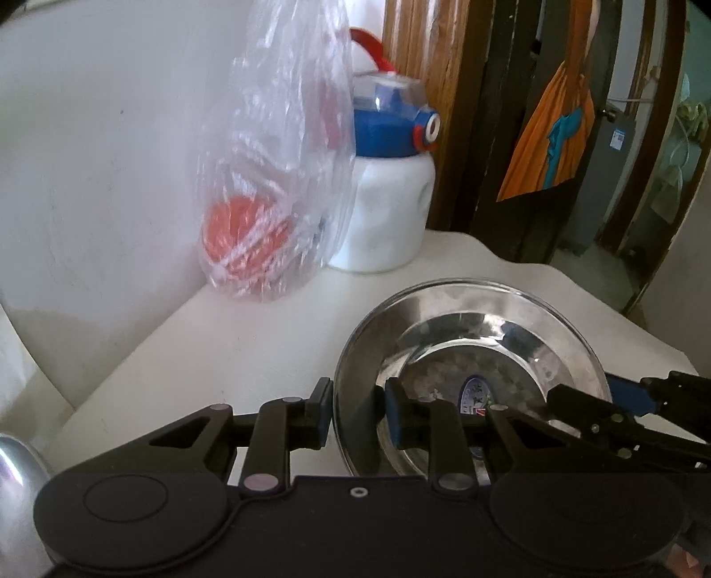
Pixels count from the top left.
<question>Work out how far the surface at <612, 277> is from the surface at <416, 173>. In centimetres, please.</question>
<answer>188.3</answer>
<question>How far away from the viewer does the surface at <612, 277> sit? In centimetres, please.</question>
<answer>147.7</answer>
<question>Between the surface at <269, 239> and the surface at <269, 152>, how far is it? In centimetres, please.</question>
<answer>6.0</answer>
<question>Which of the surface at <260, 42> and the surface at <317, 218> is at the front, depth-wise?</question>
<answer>surface at <260, 42></answer>
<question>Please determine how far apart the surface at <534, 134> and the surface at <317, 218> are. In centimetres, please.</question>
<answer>59.5</answer>
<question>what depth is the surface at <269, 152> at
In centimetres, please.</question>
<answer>16.9</answer>
